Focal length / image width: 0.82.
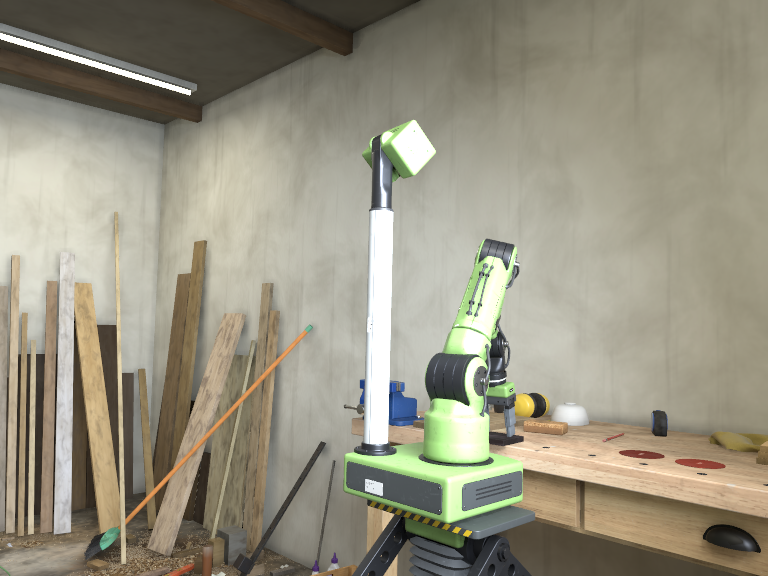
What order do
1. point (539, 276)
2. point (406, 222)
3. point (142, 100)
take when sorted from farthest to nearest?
1. point (142, 100)
2. point (406, 222)
3. point (539, 276)

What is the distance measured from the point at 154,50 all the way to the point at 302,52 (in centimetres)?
78.3

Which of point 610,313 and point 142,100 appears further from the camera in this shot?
point 142,100

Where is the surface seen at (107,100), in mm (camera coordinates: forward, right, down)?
(4090, -1791, -1215)

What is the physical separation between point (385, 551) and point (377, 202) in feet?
2.368

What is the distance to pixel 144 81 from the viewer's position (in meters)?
3.575

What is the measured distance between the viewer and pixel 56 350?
13.145ft

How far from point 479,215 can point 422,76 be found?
2.348 ft

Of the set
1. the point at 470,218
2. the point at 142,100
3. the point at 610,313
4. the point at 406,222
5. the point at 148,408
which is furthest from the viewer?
the point at 148,408

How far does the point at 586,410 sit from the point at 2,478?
322.2cm

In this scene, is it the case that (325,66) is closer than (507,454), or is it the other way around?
(507,454)

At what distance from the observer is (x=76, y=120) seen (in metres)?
4.135

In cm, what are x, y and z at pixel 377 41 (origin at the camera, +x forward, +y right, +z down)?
(294.7, -3.0, -115.1)

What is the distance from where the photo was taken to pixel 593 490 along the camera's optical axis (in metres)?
1.450

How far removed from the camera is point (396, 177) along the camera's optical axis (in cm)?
141.1

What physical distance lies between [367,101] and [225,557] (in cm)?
230.0

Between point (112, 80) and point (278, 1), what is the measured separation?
151.0 cm

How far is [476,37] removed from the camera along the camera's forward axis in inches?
99.22

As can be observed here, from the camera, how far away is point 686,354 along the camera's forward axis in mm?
1866

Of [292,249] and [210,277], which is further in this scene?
[210,277]

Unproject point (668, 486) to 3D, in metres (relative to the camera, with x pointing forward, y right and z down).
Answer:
(1.277, 0.576, 0.402)

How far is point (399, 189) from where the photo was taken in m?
2.779

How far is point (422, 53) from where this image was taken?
8.960 ft
